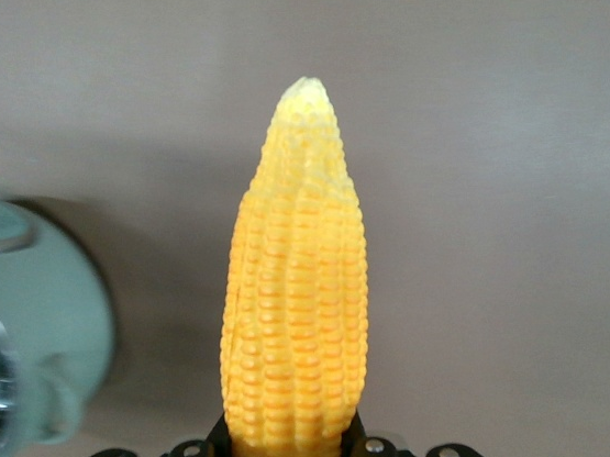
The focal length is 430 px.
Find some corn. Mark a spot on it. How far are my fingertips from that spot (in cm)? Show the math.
Where the fingertips would meet: pixel (294, 410), depth ≈ 16.4 cm
Corn: pixel (294, 331), depth ≈ 11.4 cm
Forward = object depth - fingertip depth = 11.4 - 16.4 = -5.0 cm
Right of the fingertips ≈ 0.3 cm
Down from the fingertips ≈ -3.9 cm
Distance = √(forward² + right² + down²) = √((-5.0)² + 0.3² + (-3.9)²) = 6.3 cm
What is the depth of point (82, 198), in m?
0.414
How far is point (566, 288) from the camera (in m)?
0.368
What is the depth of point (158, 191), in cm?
40.1
